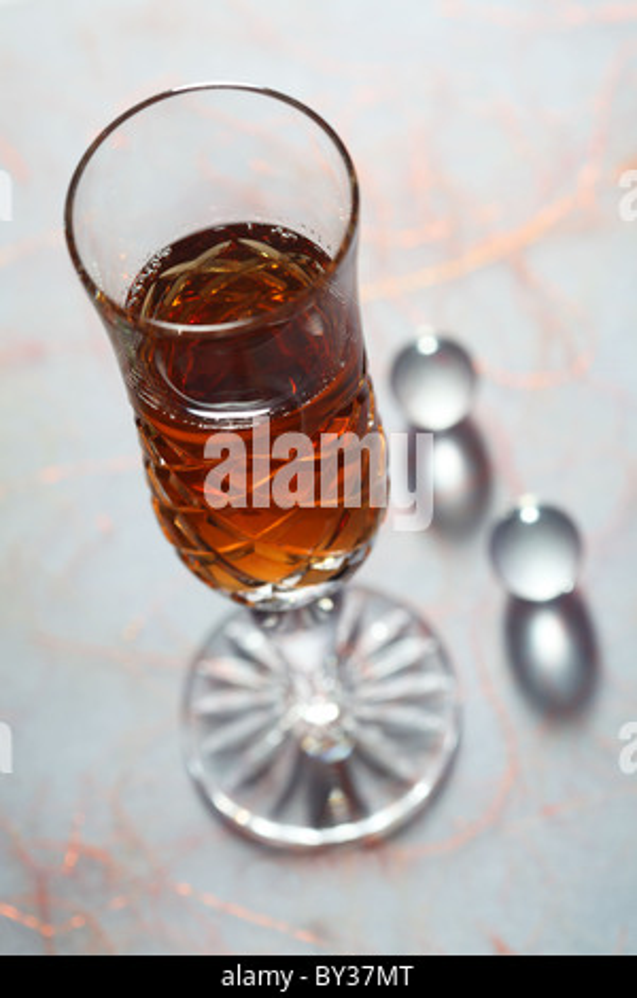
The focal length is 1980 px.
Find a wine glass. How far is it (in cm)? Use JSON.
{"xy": [264, 453], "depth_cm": 33.3}
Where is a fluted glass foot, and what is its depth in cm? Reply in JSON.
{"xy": [321, 720], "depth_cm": 43.6}
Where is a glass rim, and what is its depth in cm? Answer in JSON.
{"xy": [238, 321], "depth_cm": 31.3}
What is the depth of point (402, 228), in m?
0.488
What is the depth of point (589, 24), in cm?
51.5
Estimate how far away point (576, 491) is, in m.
0.451
